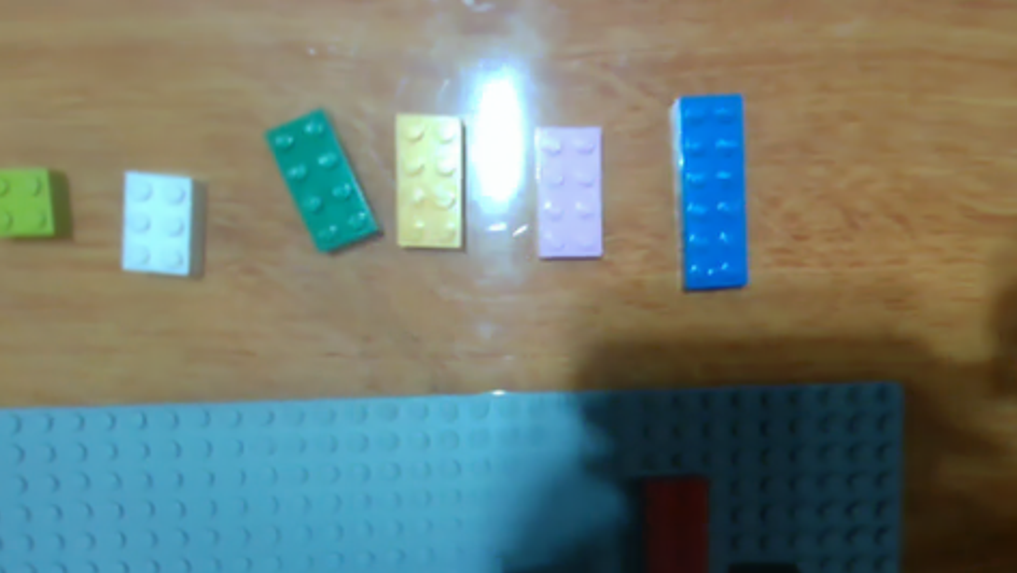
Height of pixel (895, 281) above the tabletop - 0.0 in
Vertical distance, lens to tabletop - 10.3 in
